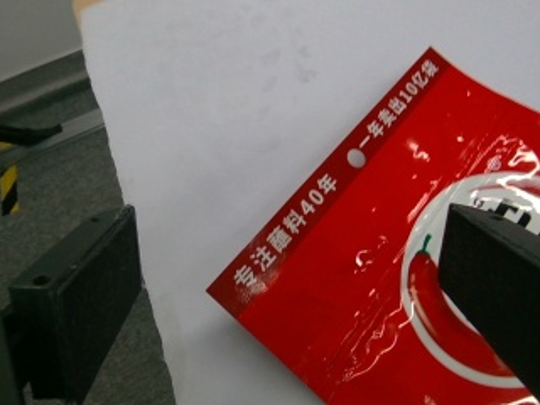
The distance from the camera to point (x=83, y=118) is 112.6 cm.
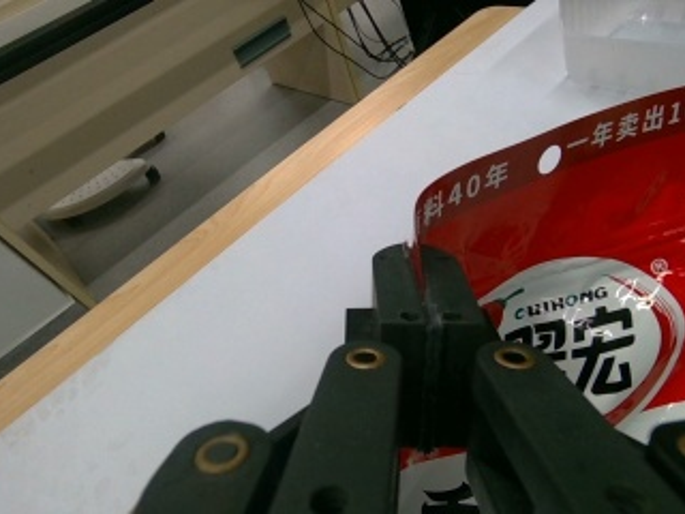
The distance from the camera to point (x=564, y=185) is 12.7 cm.
